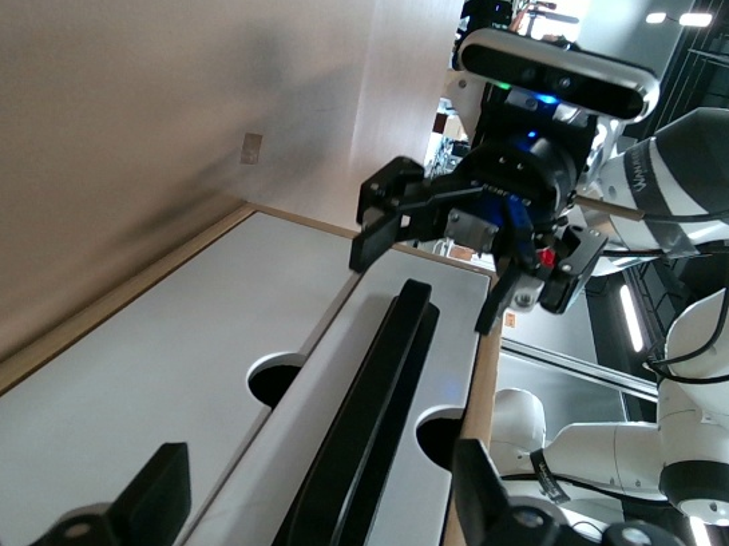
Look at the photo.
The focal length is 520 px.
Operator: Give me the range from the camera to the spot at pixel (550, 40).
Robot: 29.1 centimeters
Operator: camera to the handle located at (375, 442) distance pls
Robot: 21.2 centimeters
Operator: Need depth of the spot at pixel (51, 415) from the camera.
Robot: 20.7 centimeters
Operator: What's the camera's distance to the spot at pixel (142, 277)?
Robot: 29.9 centimeters
